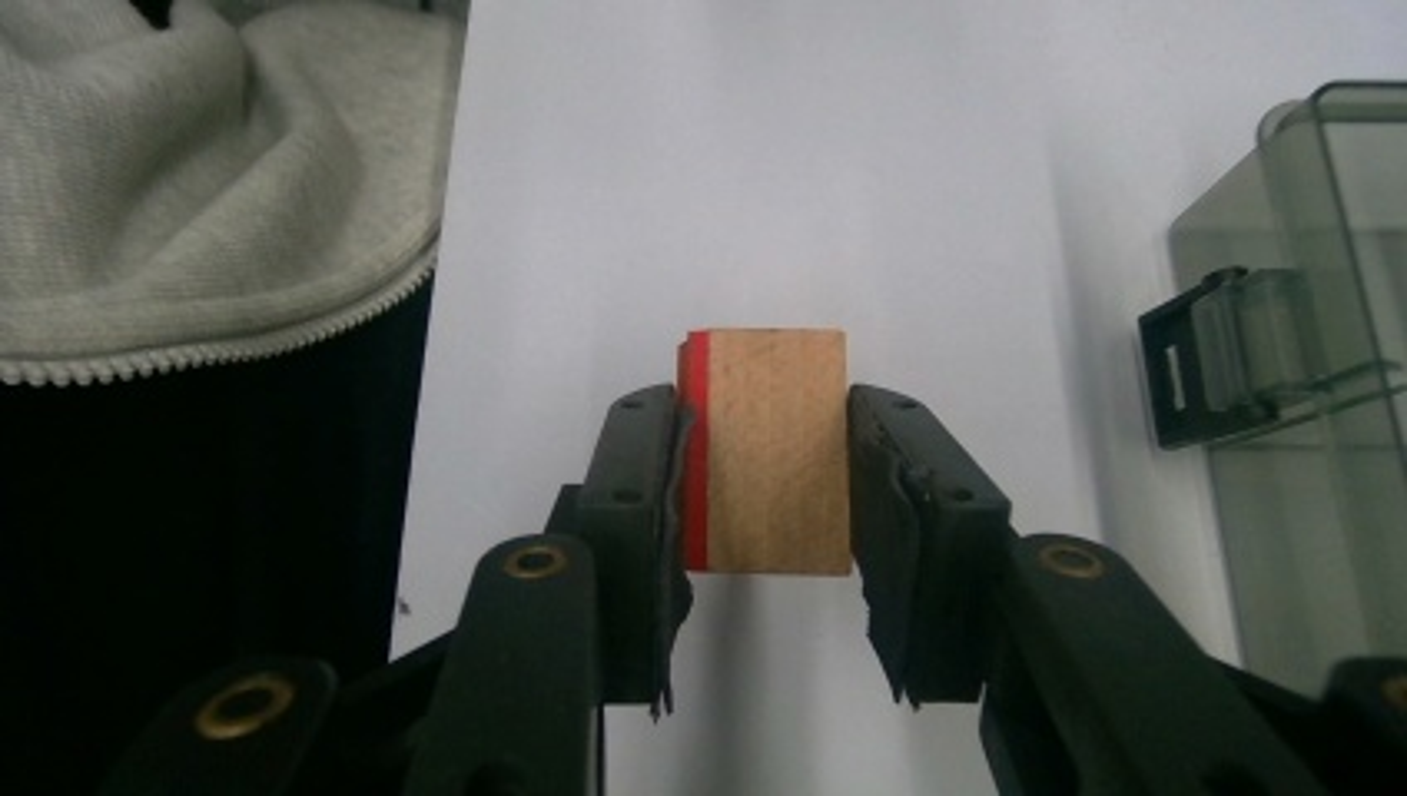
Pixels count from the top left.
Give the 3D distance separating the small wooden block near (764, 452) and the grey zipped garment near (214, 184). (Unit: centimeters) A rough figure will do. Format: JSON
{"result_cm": 18}

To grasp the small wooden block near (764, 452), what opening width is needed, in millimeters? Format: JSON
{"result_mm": 20}

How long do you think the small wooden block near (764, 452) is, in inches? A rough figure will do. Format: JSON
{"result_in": 1}

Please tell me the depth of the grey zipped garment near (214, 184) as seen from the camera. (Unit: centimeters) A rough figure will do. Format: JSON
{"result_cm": 19}

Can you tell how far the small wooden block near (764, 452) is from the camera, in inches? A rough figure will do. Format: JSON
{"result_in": 3}

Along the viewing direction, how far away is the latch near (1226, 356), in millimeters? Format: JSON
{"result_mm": 119}

